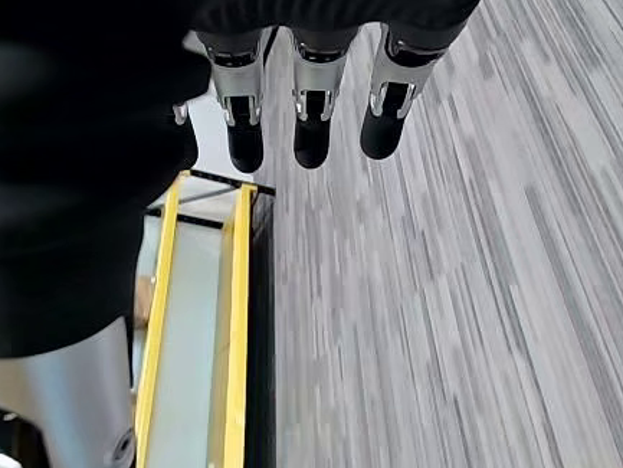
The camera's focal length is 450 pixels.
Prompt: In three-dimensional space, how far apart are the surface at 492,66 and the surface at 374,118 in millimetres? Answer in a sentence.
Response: The surface at 492,66 and the surface at 374,118 sit about 771 mm from each other.

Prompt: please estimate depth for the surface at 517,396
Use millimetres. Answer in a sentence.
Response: The camera is separated from the surface at 517,396 by 655 mm.

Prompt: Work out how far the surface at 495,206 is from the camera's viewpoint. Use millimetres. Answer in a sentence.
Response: Measured from the camera, the surface at 495,206 is 765 mm away.

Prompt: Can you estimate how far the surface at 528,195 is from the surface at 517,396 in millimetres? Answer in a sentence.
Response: The actual distance between the surface at 517,396 and the surface at 528,195 is close to 296 mm.

